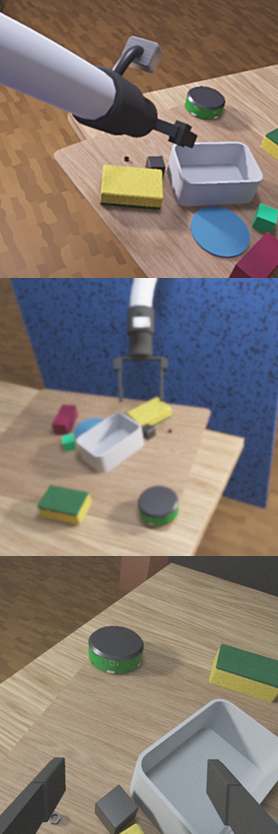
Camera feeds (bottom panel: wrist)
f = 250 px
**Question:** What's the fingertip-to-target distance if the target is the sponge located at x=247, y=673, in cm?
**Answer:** 27.2 cm

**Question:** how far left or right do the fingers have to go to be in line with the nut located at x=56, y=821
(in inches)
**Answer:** left 2.9 in

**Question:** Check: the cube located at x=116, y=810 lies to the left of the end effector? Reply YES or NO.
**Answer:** YES

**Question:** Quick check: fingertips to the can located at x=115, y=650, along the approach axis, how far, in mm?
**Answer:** 213 mm

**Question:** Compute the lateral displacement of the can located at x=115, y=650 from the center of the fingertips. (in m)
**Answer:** left 0.030 m

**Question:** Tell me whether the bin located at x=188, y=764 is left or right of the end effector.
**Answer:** right

